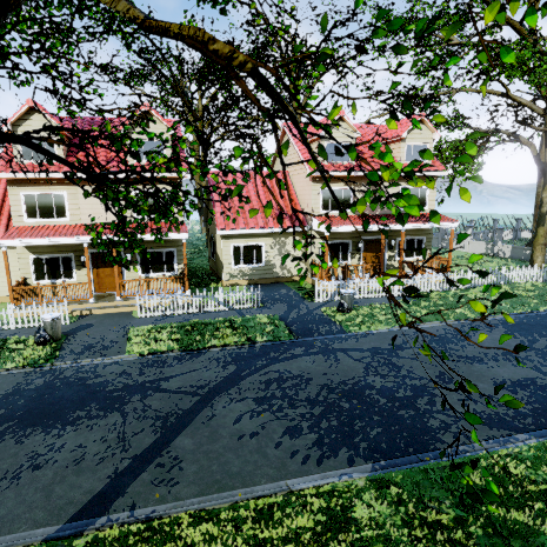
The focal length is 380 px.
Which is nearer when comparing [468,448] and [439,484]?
[439,484]

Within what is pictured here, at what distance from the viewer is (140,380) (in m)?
10.7

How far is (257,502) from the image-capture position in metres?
6.38

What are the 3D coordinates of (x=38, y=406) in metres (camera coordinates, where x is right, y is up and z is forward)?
(-6.09, -3.44, 9.26)

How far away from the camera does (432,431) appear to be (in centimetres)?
861

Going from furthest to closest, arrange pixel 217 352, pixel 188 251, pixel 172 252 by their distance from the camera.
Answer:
pixel 188 251 > pixel 172 252 > pixel 217 352

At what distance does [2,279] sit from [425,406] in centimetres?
1953

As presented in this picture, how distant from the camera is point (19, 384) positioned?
1042 centimetres

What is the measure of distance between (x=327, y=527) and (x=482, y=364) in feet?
27.5

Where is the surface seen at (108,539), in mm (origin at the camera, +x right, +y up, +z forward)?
(-2534, -4074, 5548)

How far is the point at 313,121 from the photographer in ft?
8.61

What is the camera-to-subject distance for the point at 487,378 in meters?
11.2

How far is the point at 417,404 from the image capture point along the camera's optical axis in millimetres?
9712

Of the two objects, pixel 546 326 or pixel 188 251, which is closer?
pixel 546 326

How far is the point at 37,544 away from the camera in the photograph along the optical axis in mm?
5492

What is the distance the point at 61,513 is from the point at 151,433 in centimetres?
238

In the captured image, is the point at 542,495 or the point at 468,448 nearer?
the point at 542,495

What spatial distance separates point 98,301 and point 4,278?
5567 millimetres

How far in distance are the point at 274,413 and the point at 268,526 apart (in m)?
3.29

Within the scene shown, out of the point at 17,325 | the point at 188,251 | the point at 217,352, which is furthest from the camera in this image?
the point at 188,251

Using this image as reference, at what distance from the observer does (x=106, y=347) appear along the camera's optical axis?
42.8 ft

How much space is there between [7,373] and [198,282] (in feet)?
40.7

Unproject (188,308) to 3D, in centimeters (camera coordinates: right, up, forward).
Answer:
(-404, -167, 1748)
